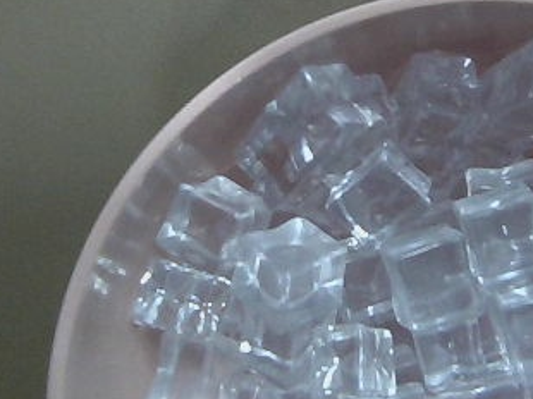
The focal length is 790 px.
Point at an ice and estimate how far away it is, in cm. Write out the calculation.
Location: (212, 210)
Edges: (193, 266), (234, 183)
Apparent size = √((234 − 193)² + (266 − 183)²) = 93 px
Actual size ≈ 2.6 cm
Depth = focal length × actual size / apparent size = 790 × 2.6 / 93 = 22.1 cm
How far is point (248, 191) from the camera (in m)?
0.230
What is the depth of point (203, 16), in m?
0.276
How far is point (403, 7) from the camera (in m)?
0.180
